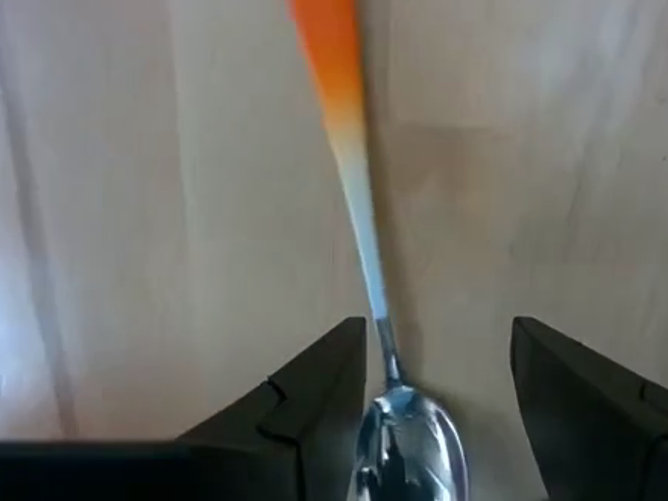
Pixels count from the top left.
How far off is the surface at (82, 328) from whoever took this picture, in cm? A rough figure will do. About 16cm from the camera.
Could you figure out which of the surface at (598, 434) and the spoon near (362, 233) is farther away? the spoon near (362, 233)
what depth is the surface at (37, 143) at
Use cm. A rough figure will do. I'd say 14cm.
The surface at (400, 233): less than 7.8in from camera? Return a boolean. True
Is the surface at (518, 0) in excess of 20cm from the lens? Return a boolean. False
